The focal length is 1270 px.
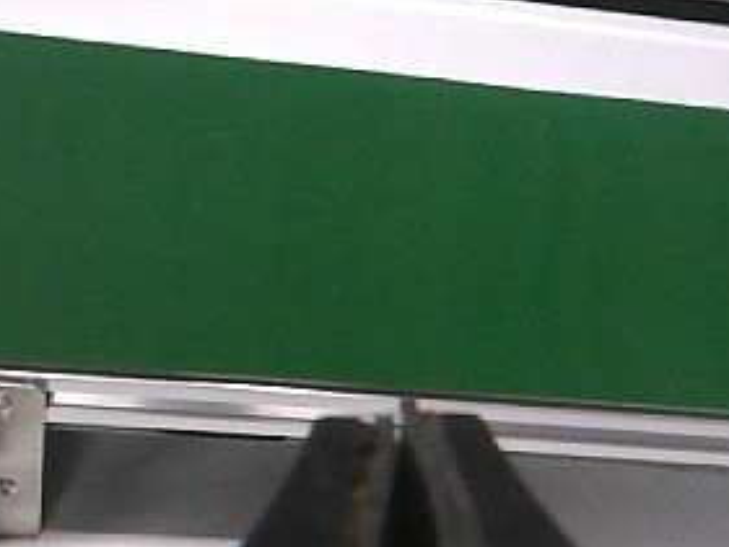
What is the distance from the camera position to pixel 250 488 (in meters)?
0.411

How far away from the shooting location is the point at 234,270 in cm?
37.5

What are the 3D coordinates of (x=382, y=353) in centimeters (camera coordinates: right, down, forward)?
(0.5, 2.3, 36.1)

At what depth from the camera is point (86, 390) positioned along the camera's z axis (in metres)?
0.342

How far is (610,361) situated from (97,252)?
15.3 centimetres

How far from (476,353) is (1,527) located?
147mm

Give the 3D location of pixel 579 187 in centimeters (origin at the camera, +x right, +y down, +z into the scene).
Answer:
(7.3, -2.9, 42.9)

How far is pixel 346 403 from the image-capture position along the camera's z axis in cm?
35.2

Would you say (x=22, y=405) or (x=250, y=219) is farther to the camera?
(x=250, y=219)

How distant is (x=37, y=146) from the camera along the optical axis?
0.401m

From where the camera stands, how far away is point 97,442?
411 millimetres

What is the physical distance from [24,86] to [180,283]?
0.102 metres

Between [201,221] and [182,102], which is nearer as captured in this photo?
[201,221]

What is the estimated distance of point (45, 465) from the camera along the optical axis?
0.400m

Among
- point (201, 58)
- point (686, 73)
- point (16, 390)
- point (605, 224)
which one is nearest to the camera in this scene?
point (16, 390)

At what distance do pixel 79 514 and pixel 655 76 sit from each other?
358mm

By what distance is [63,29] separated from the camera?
0.563m

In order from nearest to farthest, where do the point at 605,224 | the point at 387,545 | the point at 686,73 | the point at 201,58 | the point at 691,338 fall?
1. the point at 387,545
2. the point at 691,338
3. the point at 605,224
4. the point at 201,58
5. the point at 686,73

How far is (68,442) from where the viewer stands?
40.6 cm

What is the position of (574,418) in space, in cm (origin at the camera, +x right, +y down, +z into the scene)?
(5.9, 4.1, 36.1)

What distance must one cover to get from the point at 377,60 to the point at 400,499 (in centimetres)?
48.5

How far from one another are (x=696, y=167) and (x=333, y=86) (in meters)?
0.132

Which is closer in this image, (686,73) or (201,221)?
(201,221)
